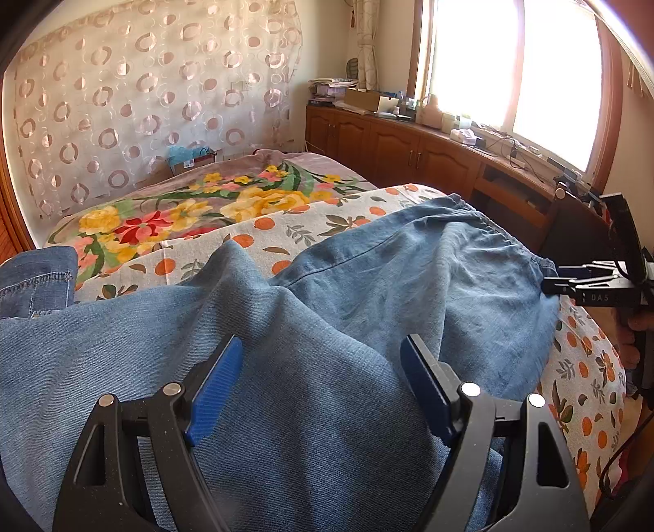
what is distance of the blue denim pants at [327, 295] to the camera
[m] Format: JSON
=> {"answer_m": 0.170}
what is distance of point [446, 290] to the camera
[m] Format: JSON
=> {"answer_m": 0.170}
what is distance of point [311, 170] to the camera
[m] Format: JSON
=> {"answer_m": 1.069}
